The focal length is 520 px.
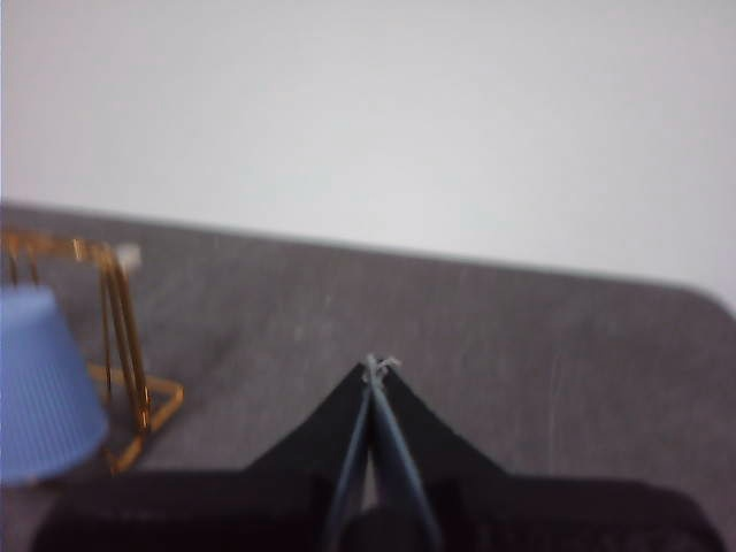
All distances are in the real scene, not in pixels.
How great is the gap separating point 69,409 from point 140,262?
38.7cm

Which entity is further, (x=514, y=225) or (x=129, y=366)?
(x=514, y=225)

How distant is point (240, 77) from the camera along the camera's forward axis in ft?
2.389

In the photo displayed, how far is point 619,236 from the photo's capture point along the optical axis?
2.533 feet

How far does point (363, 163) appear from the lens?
76.6 cm

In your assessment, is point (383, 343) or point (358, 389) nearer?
point (358, 389)

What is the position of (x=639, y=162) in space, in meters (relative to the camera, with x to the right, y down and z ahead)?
(0.365, -0.155, 0.725)

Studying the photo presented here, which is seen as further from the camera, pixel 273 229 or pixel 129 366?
pixel 273 229

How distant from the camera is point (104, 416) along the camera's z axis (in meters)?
0.372

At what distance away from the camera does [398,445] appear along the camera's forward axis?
0.090 m

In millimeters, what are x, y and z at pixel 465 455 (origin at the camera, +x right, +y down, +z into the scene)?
(15, 30, 86)

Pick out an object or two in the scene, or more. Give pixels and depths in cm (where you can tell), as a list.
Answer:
- cup [41,384]: 31.9 cm
- rack [116,335]

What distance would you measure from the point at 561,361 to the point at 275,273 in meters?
0.375

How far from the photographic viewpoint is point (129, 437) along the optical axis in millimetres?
421

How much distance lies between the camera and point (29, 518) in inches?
13.66

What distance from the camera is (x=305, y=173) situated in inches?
30.69

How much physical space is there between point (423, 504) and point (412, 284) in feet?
2.077

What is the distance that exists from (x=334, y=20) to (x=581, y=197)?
1.386 ft
